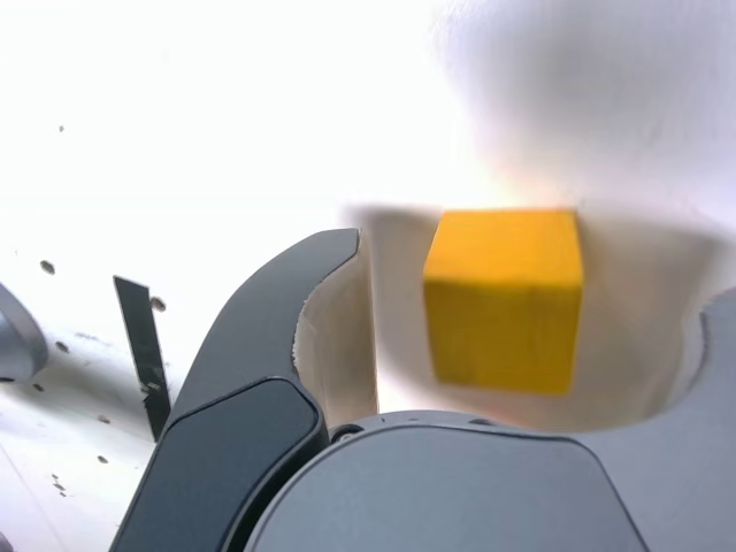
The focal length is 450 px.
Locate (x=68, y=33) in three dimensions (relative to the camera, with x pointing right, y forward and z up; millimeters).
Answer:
(-102, 154, 84)

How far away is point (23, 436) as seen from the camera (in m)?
0.376

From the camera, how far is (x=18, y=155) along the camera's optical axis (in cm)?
19.3

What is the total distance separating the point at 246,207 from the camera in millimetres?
175

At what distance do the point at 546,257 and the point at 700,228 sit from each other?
0.175 feet

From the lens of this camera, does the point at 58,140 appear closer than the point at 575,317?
No

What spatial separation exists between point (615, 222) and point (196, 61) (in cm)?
14.4

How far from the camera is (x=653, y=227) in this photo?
13.6 centimetres

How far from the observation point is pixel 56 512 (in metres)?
0.470

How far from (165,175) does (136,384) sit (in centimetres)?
15.7

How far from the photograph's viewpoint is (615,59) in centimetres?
11.5

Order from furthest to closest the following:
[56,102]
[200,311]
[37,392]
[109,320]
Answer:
[37,392]
[109,320]
[200,311]
[56,102]

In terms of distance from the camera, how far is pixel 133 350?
25.4 cm

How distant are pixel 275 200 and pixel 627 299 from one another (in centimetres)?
13.0

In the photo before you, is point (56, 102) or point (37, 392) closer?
point (56, 102)

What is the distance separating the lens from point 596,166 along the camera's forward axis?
13.1 cm

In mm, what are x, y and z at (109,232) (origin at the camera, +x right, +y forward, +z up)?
(-117, 205, 20)

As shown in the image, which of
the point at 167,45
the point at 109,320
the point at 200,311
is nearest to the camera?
the point at 167,45

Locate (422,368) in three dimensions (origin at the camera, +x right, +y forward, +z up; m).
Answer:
(0.026, 0.199, -0.041)

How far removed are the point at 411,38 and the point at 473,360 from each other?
0.306 feet

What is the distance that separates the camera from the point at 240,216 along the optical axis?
7.03 inches

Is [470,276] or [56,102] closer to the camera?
[470,276]

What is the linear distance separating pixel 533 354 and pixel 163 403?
0.778 feet
